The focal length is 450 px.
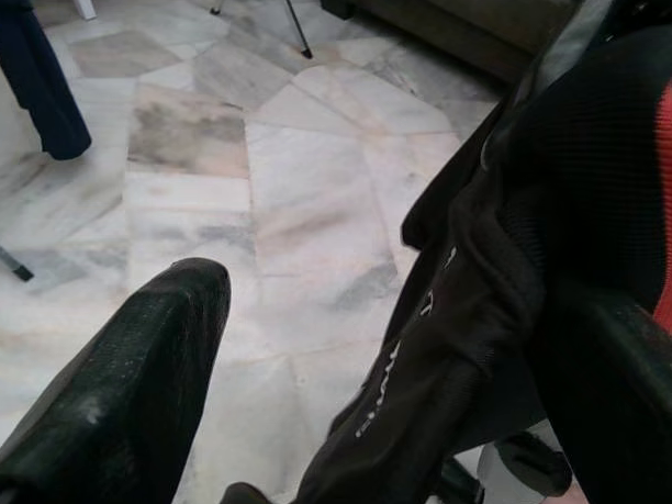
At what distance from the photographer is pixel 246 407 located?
2.763ft

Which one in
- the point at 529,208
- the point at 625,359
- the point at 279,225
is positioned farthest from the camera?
the point at 279,225

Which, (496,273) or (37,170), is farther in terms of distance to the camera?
(37,170)

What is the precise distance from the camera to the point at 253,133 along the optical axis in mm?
1239

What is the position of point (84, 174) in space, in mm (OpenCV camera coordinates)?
(-621, -192, 1089)

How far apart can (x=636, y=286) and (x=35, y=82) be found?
3.697 feet

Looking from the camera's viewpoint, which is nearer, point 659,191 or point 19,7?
point 659,191

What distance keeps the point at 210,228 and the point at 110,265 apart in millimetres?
226

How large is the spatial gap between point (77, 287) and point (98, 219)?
18.1cm

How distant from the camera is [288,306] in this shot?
3.163 ft

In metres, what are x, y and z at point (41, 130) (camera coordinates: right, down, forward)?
(-0.655, -0.271, 0.981)

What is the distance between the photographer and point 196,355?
0.257 ft

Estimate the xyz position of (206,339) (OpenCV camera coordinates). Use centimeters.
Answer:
(-2.5, 1.7, 8.4)

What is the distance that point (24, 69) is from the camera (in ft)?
2.916

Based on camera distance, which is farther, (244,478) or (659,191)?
(244,478)

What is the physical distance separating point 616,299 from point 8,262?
1.080 meters

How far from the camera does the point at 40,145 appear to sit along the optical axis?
1128 millimetres

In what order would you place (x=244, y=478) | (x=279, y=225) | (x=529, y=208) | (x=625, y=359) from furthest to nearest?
(x=279, y=225) > (x=244, y=478) > (x=529, y=208) > (x=625, y=359)

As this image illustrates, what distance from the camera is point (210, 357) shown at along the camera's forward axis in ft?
0.290

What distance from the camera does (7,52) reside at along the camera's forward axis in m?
0.869

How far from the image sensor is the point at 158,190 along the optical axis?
1084 mm

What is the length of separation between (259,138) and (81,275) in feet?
1.868

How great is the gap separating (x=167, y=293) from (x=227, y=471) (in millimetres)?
823
